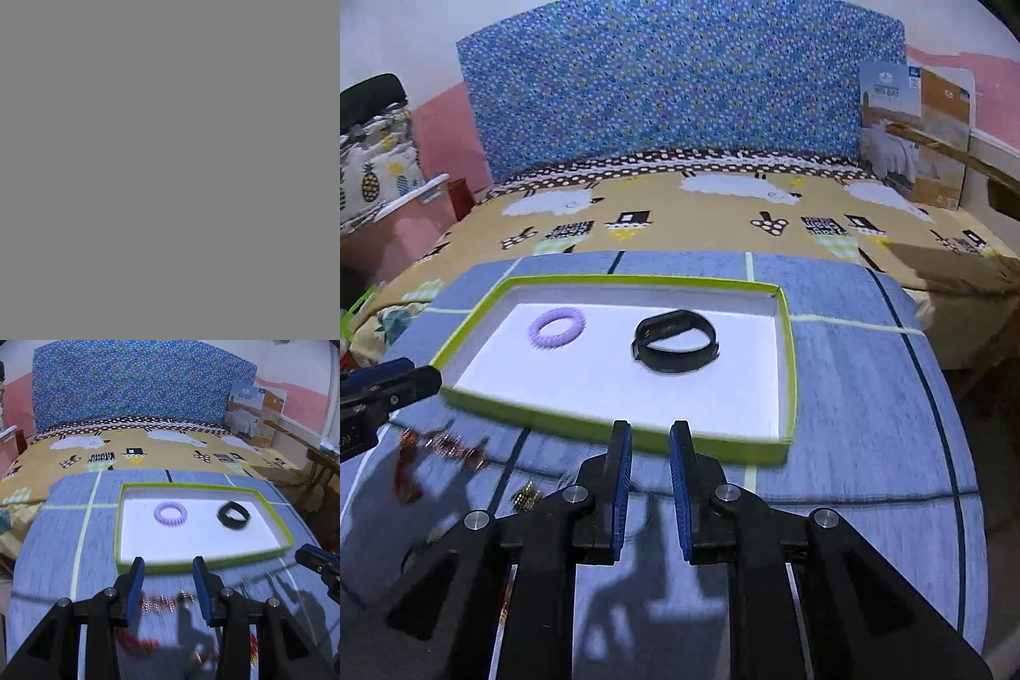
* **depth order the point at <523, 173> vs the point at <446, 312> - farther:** point at <523, 173>
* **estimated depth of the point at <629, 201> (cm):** 76.3
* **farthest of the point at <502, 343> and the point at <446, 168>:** point at <446, 168>
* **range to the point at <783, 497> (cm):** 16.3
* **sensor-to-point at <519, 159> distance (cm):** 114.1
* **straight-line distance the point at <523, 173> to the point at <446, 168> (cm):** 41.7
